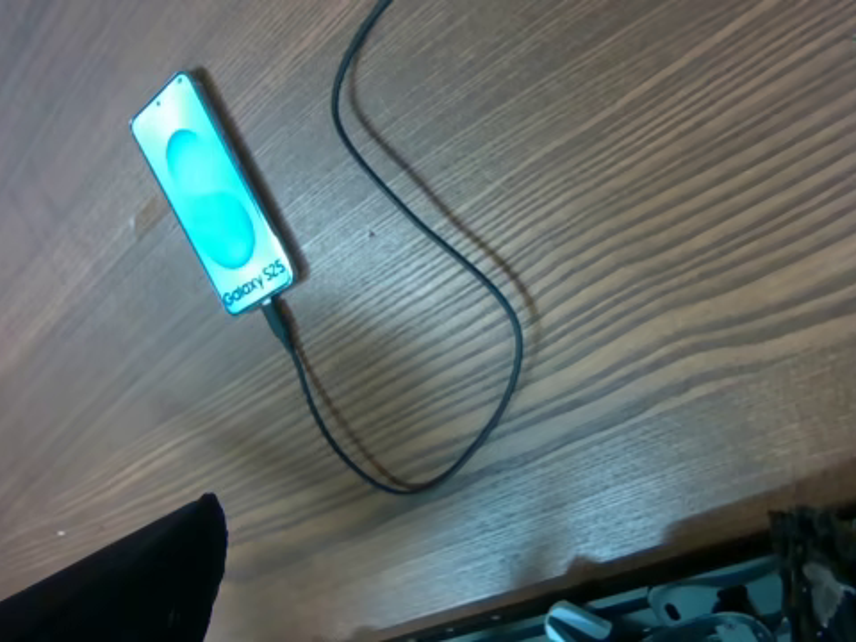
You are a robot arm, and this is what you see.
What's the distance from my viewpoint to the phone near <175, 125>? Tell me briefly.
Measured from the camera, the phone near <175, 125> is 36.6 centimeters away.
